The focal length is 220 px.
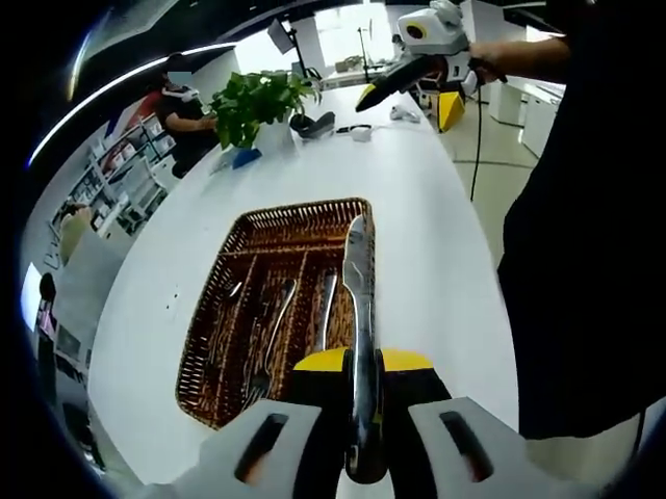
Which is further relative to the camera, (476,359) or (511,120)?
(511,120)

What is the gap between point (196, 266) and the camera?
0.389 meters

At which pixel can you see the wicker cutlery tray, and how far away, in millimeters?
(256, 227), 396 millimeters

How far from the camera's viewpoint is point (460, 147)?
1894 mm

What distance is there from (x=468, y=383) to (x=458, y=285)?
13.2 centimetres

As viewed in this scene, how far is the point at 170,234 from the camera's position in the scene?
1.669 ft

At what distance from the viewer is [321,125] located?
62.9 cm

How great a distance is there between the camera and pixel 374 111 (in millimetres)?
793

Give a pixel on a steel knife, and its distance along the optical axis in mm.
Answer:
(356, 281), 162 mm

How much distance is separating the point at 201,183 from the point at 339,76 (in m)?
2.917

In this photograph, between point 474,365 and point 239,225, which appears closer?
point 474,365

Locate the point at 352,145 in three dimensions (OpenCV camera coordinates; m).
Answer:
(-0.006, -0.325, 0.586)

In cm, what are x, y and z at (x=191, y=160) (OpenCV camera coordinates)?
(-104.3, -61.4, 102.6)

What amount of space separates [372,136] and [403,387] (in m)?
0.679

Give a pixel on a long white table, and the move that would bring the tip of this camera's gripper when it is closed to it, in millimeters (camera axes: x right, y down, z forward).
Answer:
(437,270), offset (119, -30, 169)

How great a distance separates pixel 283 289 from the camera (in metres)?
0.310

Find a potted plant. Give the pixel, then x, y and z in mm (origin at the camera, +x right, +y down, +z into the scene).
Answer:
[255,99], at (-276, -438, 451)

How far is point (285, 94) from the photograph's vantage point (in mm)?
462

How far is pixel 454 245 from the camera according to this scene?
31.4cm

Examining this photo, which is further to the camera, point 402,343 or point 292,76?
point 292,76

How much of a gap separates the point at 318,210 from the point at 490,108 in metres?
3.728
